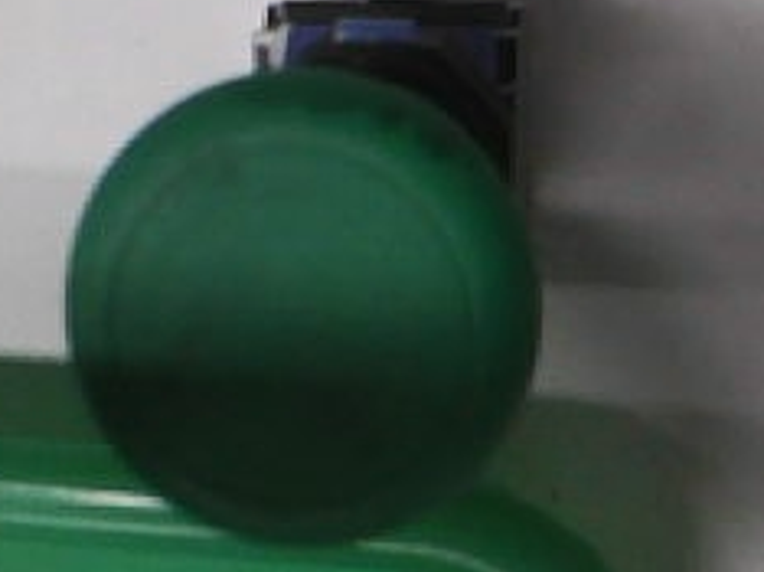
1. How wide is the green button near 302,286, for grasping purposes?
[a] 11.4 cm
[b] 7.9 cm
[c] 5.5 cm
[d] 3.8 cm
d
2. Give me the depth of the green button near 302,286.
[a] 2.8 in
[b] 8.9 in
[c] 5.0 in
c
